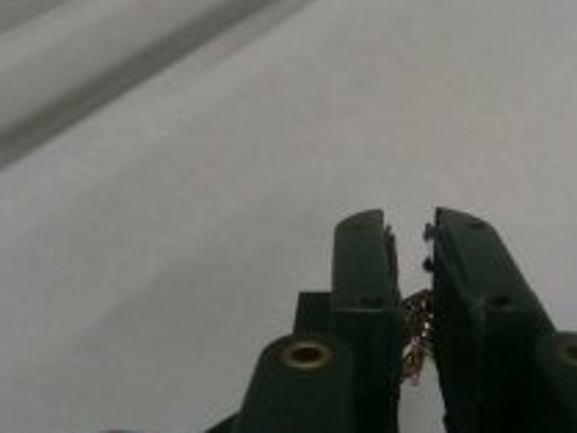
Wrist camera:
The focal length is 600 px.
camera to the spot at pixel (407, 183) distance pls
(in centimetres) 16 cm.
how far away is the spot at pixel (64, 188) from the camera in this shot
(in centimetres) 15 cm.
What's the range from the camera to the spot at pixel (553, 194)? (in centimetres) 16 cm.
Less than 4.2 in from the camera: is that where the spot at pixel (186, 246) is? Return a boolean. False
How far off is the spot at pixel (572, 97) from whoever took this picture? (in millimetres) 179 mm.
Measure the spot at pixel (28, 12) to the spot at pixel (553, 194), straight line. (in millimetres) 155 mm.
